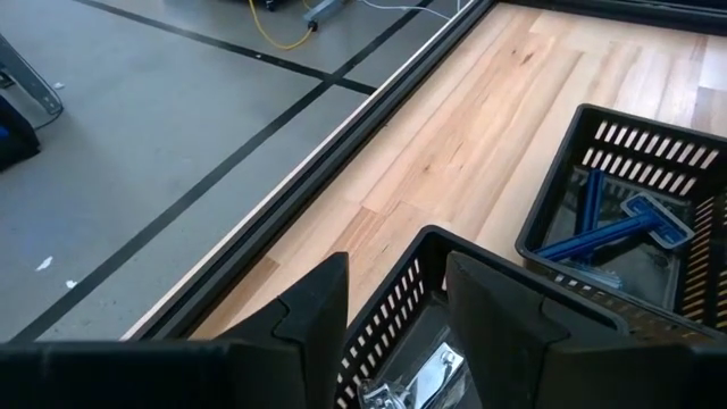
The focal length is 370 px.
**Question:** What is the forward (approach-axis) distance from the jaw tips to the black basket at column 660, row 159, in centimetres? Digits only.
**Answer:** 17.1

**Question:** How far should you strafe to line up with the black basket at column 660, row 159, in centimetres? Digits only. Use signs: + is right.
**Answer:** 20.8

